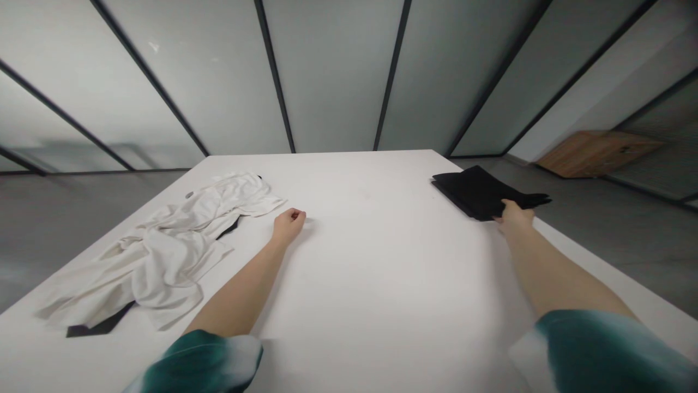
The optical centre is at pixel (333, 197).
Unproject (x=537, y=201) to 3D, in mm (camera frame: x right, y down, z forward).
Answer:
(558, 14, 465)

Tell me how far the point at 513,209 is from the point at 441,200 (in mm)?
170

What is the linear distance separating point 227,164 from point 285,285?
726mm

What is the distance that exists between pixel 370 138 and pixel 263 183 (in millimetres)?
1779

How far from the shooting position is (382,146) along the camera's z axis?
2.068 m

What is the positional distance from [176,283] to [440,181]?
83.7 centimetres

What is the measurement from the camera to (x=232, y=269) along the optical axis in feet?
1.272

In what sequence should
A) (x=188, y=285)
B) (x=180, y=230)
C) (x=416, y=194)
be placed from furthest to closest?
(x=416, y=194) → (x=180, y=230) → (x=188, y=285)

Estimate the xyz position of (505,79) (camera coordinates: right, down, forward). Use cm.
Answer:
(159.5, -146.0, 157.7)

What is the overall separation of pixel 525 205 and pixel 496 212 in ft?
0.223

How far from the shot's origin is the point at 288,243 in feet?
1.286

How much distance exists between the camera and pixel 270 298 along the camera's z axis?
324 millimetres

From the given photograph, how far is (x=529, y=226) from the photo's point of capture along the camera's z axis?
38.2 centimetres

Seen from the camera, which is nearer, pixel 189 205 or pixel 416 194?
pixel 189 205

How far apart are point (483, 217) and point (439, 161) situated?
44.6 centimetres

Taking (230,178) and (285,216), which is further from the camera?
(230,178)

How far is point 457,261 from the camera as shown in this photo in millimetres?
388

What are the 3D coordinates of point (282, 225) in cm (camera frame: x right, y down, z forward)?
(-12.3, 8.9, 40.6)

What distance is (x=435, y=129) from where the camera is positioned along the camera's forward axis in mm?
1856

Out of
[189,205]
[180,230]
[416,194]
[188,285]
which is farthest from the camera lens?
[416,194]

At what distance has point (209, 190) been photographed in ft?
1.780

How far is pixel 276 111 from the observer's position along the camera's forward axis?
1.671 m

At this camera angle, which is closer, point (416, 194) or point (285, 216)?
point (285, 216)
